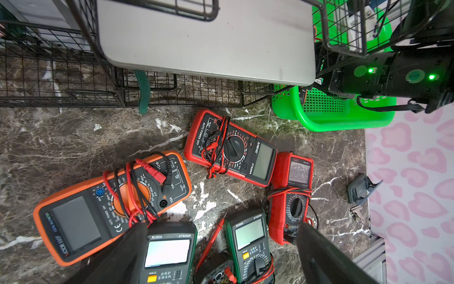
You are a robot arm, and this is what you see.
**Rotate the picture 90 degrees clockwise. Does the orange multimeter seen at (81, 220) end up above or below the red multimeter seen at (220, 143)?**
above

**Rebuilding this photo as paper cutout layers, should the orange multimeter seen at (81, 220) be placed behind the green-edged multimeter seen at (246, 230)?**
no

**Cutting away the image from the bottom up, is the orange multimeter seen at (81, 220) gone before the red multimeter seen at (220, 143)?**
yes

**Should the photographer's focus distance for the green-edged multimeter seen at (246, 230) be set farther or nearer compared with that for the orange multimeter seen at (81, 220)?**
farther

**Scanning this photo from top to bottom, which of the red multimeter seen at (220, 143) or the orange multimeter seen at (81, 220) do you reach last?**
the orange multimeter

